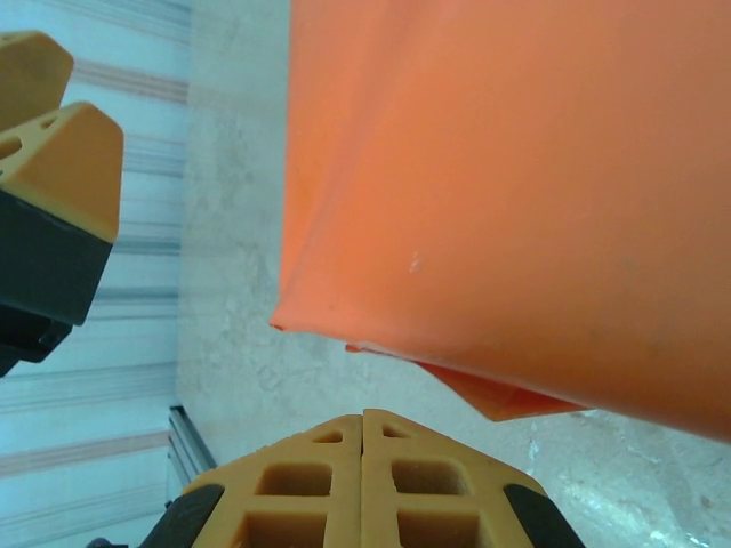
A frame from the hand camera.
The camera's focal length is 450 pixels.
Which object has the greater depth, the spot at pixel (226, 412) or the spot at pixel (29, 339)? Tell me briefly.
The spot at pixel (226, 412) is more distant.
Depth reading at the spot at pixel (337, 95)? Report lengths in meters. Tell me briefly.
0.126 m or so.
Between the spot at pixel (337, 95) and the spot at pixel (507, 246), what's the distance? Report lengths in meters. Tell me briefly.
approx 0.076 m
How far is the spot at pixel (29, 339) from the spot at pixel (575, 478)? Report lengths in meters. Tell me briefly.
About 0.189 m apart.
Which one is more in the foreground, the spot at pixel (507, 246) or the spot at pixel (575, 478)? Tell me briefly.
The nearer one is the spot at pixel (507, 246).
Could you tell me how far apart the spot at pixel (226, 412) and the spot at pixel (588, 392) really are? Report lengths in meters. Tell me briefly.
Roughly 0.442 m in a straight line.
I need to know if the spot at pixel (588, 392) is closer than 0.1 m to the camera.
yes
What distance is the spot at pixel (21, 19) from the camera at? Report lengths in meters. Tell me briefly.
It's roughly 0.543 m from the lens.
